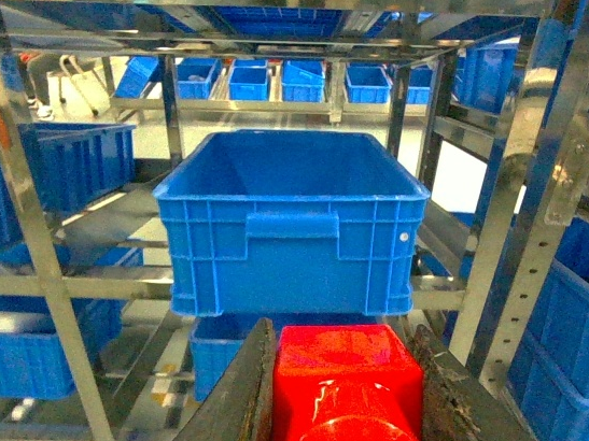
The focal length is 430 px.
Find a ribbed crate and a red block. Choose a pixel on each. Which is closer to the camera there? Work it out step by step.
Ribbed crate: pixel (292, 228), depth ≈ 49.2 cm
Red block: pixel (347, 407), depth ≈ 7.4 cm
Compare the depths: 7.4 < 49.2
Answer: red block
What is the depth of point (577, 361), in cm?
71.7
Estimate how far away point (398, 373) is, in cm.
8.3
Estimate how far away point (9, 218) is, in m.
0.741
